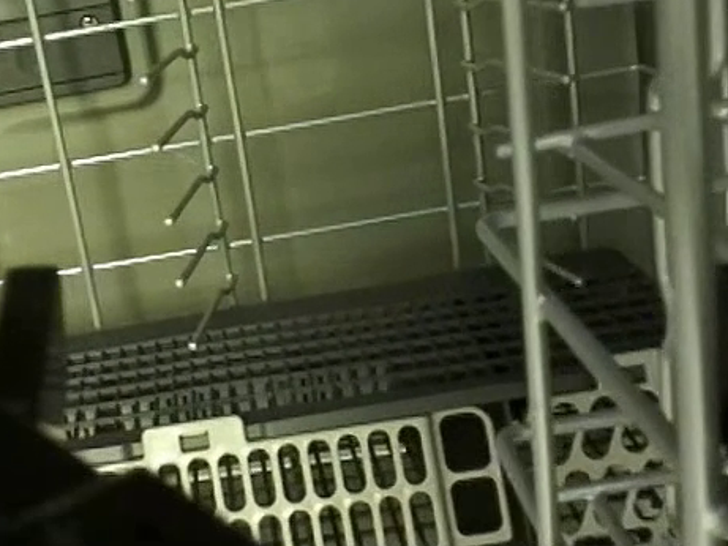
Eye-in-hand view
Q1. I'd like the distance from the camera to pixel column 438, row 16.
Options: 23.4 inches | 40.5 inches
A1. 23.4 inches

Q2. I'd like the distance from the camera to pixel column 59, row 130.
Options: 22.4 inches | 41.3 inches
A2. 22.4 inches

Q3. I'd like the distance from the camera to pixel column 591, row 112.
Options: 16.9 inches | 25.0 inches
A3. 25.0 inches

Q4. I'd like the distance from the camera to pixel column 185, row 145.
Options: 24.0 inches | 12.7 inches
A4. 24.0 inches

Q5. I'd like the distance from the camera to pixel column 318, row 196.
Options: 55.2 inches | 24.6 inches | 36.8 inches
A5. 24.6 inches

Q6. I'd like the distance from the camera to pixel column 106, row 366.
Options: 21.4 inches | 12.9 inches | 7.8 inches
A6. 21.4 inches

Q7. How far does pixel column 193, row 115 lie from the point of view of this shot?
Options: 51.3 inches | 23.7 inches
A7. 23.7 inches

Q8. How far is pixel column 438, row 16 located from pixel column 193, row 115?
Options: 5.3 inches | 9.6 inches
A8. 5.3 inches

